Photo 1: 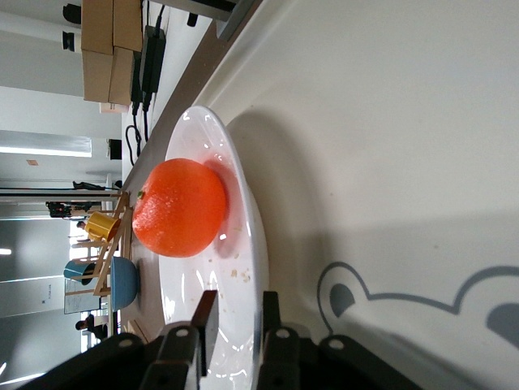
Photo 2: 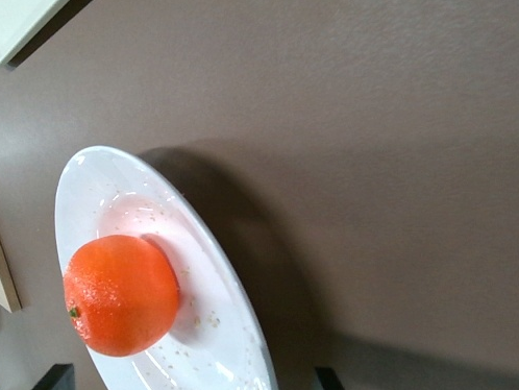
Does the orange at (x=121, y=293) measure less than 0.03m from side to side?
no

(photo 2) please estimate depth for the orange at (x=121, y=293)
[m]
Somewhere near 0.225m.

